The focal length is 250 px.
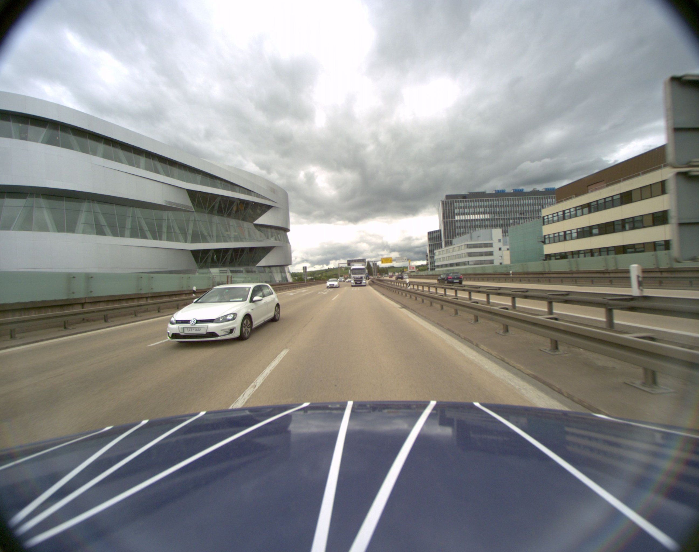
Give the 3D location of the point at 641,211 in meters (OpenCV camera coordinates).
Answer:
(44.06, -10.18, 37.28)

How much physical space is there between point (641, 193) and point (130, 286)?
61.6 meters

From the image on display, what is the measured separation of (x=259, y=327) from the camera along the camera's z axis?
23.5 feet

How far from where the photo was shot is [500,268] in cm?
3174

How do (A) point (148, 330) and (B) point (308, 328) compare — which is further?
(A) point (148, 330)

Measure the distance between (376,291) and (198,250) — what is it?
51.7 m

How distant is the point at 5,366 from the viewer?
212 inches

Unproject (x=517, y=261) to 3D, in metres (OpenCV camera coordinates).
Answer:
(50.47, -5.10, 74.46)

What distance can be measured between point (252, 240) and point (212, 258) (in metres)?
15.3

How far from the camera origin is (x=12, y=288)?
308 inches

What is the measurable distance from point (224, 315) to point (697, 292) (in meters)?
21.3

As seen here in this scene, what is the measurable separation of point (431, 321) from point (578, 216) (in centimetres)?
5768

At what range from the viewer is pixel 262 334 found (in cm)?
755

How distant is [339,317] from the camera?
10123 millimetres

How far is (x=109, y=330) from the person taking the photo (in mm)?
8991

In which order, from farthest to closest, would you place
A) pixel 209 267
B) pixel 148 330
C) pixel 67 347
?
1. pixel 209 267
2. pixel 148 330
3. pixel 67 347

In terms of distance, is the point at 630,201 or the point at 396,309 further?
the point at 630,201

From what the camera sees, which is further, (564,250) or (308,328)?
(564,250)

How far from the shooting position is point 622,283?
17.3 metres

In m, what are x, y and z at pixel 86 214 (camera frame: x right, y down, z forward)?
(-46.21, -11.21, 42.99)

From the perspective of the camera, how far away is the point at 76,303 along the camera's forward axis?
9.54m

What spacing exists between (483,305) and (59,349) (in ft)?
44.7

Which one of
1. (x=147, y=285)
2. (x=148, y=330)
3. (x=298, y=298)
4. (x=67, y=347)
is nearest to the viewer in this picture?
(x=67, y=347)
